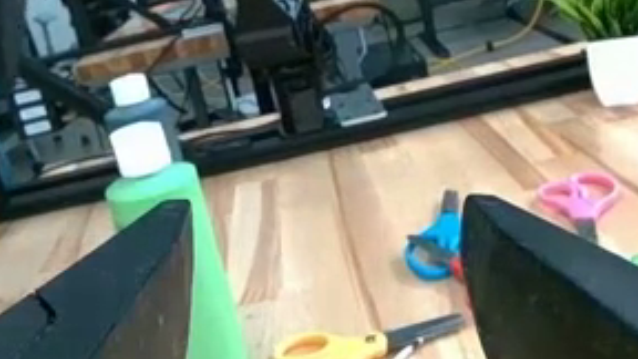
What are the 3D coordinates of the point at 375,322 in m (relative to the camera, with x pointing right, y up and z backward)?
(0.034, -0.087, -0.459)

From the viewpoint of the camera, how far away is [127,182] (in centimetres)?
36.5

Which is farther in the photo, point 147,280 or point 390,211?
point 390,211

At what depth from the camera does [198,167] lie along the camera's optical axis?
77.6 centimetres

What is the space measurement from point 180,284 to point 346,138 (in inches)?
26.90

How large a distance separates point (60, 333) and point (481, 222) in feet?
0.191

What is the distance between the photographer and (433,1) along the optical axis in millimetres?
4135

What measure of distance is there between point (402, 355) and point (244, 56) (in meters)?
0.394

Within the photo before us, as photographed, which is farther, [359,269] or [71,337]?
[359,269]

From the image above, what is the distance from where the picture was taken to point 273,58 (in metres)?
0.720

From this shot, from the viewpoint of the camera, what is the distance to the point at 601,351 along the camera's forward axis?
2.89 inches

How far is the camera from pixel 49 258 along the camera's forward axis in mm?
660

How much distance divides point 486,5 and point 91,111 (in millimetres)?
3786

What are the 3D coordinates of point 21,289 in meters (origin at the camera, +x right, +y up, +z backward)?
(-0.255, -0.093, -0.611)

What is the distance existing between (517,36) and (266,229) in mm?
3845

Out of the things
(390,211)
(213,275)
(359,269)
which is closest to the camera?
(213,275)

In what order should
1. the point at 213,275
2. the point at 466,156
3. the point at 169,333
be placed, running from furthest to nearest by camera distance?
the point at 466,156
the point at 213,275
the point at 169,333

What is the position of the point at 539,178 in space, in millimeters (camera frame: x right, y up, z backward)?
(177, 2, -598)

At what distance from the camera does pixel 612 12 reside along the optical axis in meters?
0.675

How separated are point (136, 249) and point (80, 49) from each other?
195.7cm

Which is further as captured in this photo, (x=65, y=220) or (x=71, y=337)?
(x=65, y=220)

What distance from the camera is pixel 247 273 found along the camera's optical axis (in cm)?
55.3

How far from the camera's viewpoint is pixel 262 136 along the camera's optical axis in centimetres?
82.1
